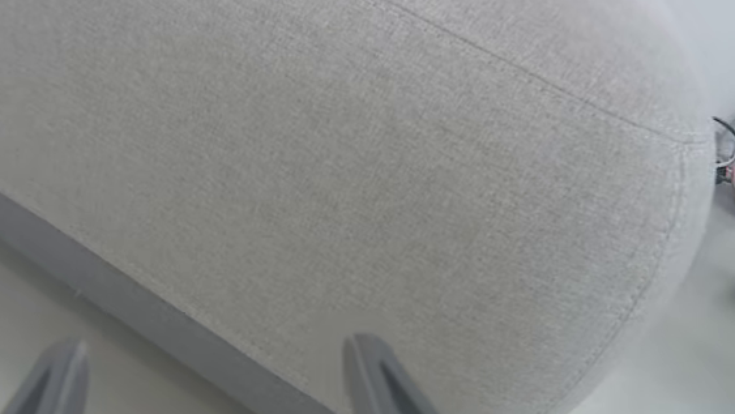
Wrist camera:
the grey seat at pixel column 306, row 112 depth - 33.3 centimeters
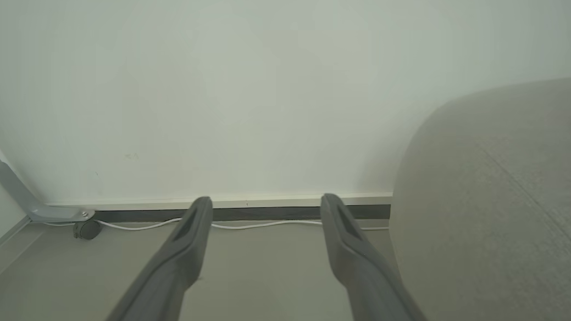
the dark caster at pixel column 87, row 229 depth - 69.3 centimeters
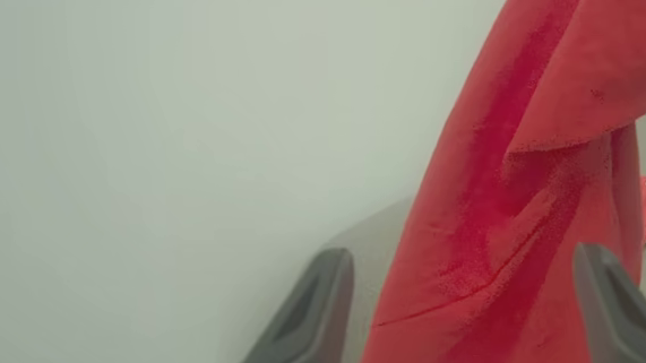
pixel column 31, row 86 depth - 58.4 centimeters
